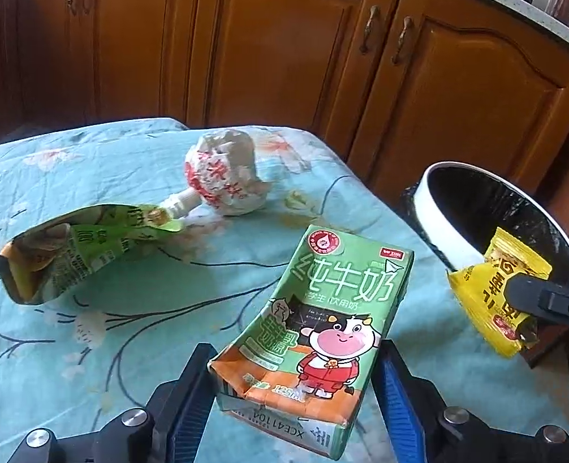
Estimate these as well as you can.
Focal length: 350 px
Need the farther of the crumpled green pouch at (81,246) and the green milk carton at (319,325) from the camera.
crumpled green pouch
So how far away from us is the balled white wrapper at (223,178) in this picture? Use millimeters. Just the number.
220
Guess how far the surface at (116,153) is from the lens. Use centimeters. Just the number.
30.4
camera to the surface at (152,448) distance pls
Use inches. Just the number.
2.6
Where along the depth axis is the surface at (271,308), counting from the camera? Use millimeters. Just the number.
120
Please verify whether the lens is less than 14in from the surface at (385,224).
Yes.
